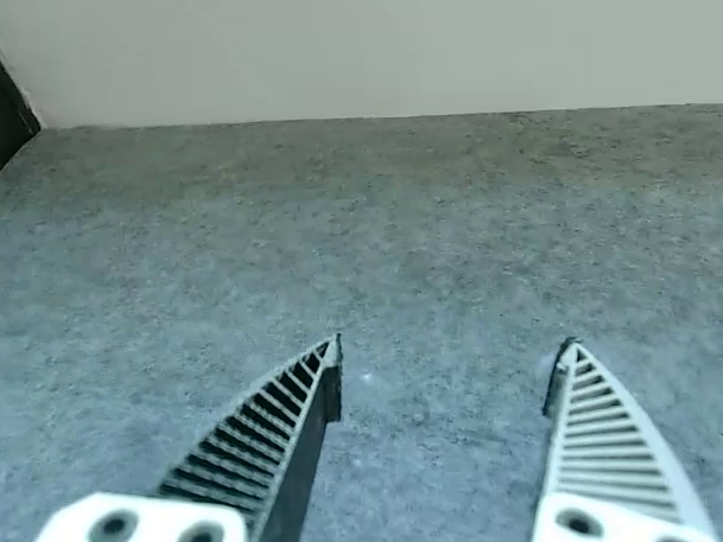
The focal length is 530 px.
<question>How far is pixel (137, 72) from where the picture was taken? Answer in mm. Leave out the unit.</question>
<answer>488</answer>
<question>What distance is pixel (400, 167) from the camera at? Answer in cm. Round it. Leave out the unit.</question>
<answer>43</answer>
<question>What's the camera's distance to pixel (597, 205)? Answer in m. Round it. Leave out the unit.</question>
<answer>0.36</answer>
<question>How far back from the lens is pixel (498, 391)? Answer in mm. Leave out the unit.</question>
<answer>267</answer>
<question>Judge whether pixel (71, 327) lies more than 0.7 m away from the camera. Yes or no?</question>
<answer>No</answer>
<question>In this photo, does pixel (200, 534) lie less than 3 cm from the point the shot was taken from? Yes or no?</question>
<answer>No</answer>
